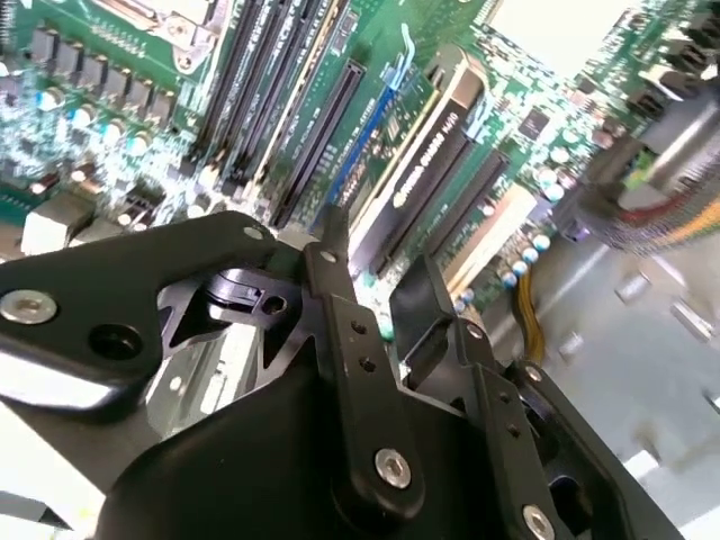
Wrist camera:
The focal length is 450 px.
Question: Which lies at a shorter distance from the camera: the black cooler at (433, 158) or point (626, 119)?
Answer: the black cooler at (433, 158)

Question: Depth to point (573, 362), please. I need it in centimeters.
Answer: approximately 20.4 centimeters

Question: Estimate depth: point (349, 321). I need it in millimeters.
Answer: approximately 90 millimeters

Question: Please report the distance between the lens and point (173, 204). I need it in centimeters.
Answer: approximately 23.2 centimeters

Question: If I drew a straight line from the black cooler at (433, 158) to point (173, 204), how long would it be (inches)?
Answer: approximately 5.9 inches

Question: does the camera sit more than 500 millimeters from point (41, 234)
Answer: no

